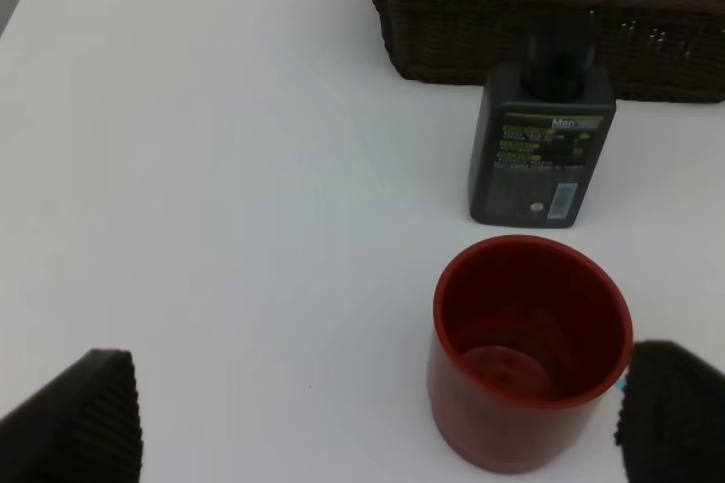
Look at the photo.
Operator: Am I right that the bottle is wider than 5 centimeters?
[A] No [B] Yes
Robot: B
